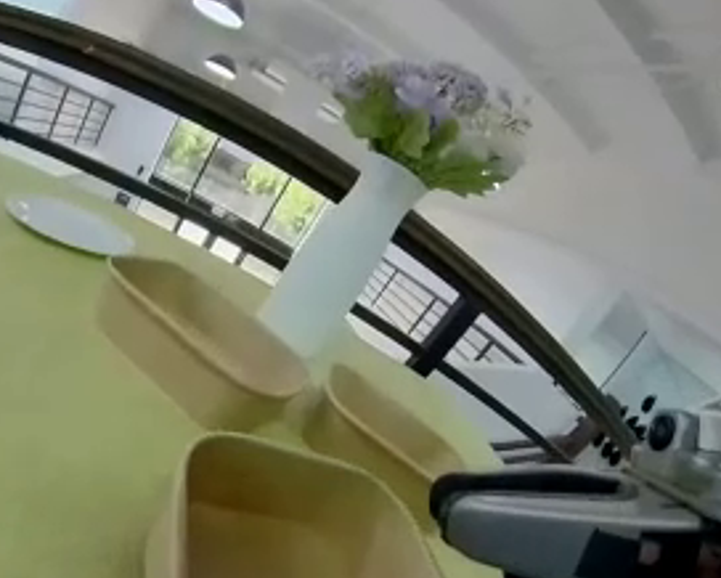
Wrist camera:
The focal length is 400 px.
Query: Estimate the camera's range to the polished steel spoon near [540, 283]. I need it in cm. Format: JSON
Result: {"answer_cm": null}
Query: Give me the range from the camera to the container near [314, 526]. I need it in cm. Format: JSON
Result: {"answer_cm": 15.9}
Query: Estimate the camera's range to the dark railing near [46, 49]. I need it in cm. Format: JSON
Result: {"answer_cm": 56.5}
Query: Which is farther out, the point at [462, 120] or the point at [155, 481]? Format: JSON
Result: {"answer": "point at [462, 120]"}
